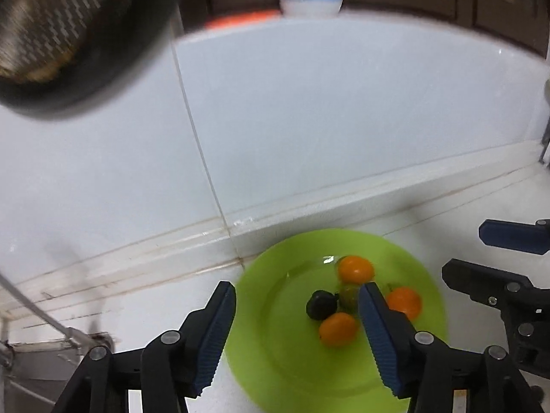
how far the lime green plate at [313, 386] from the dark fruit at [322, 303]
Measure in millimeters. 78
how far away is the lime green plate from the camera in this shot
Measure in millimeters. 198
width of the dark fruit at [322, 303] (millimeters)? 28
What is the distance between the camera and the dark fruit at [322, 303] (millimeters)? 231
